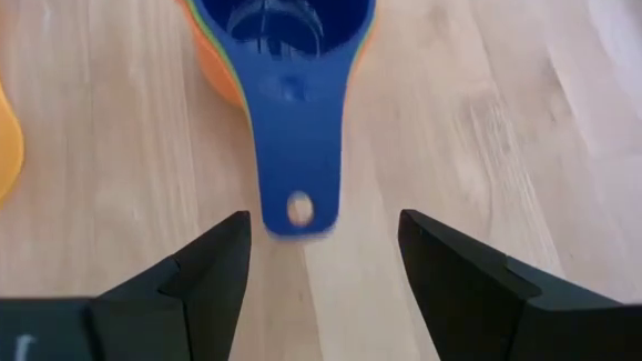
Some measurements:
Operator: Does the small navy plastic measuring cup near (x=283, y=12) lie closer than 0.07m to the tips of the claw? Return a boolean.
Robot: False
